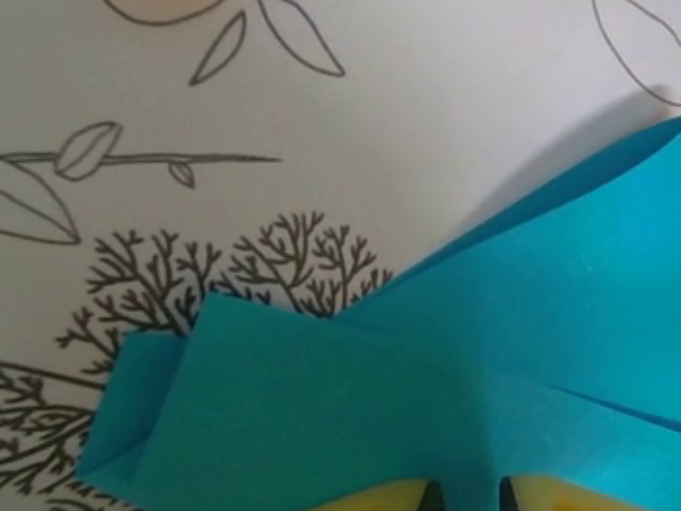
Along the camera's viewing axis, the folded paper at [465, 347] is nine centimetres out.
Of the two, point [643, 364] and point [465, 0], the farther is point [643, 364].
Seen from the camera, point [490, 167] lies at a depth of eight centimetres.
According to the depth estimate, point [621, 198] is nine centimetres from the camera.
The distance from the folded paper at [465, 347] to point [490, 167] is two centimetres.
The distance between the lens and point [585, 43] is eight centimetres.
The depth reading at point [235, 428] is eight centimetres.
